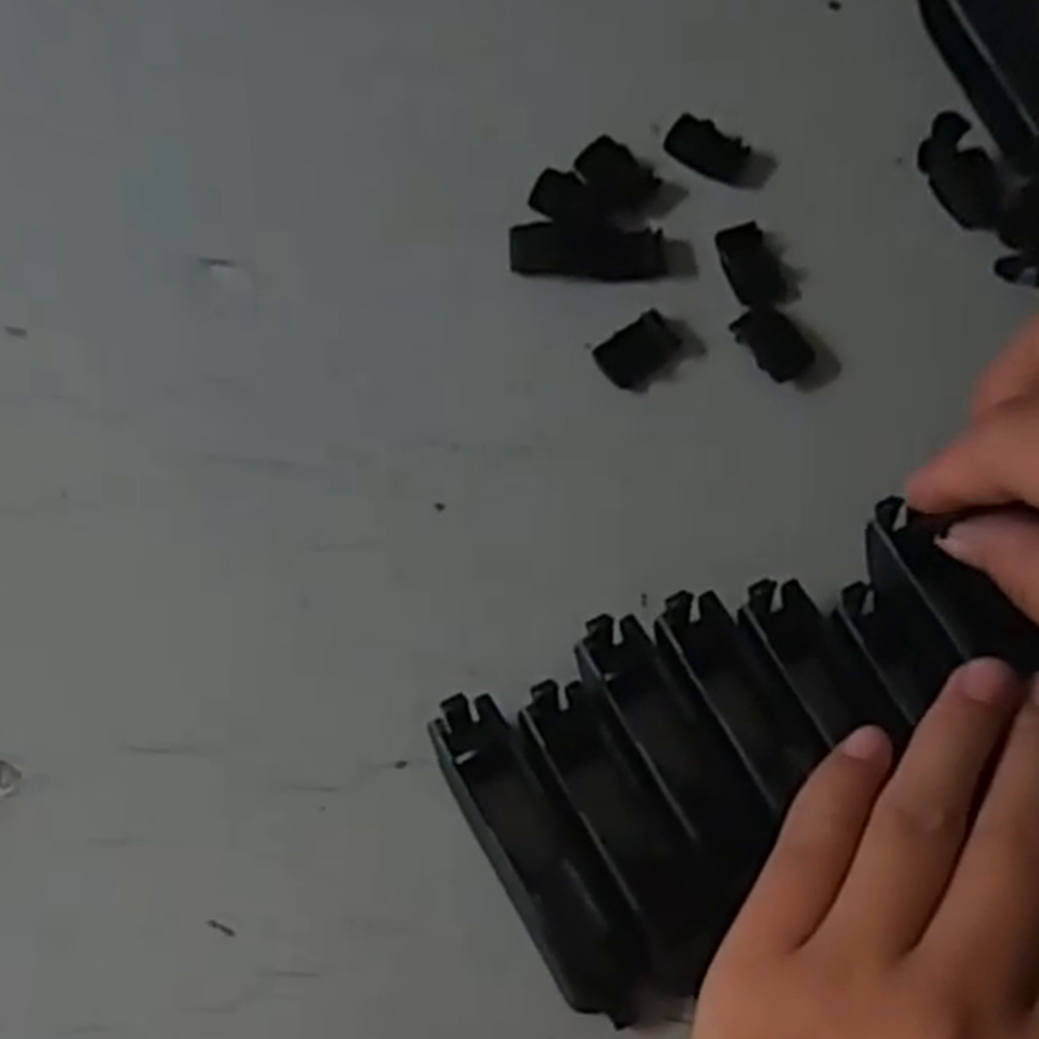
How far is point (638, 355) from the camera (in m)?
0.276
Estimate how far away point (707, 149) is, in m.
0.290
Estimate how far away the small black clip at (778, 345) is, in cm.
27.9
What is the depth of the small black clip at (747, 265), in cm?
28.3
